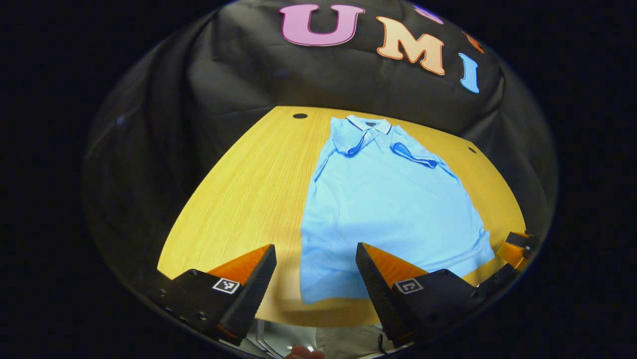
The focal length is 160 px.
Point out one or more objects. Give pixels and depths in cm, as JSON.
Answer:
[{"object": "light blue shirt", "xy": [388, 199], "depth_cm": 26.3}, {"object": "yellow counter", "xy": [234, 199], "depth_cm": 23.7}]

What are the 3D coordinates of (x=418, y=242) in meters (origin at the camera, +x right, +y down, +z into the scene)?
(0.158, 0.106, 0.200)

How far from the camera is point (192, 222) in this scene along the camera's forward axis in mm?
192

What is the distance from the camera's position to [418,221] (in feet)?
0.753

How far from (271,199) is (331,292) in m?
0.179

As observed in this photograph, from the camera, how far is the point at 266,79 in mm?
480

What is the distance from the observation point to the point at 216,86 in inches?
17.21

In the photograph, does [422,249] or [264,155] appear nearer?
[422,249]

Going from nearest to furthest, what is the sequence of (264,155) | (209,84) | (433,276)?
(433,276)
(264,155)
(209,84)

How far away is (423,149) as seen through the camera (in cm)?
39.4

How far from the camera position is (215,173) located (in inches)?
10.89

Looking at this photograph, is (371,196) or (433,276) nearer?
(433,276)

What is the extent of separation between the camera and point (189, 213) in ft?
0.664

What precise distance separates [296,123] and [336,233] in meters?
0.386

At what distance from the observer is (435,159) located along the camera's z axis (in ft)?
1.156

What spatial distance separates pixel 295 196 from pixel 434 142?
544 mm

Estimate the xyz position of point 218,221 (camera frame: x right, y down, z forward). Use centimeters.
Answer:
(-15.5, 6.6, 20.4)

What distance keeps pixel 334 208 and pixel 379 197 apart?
88 mm
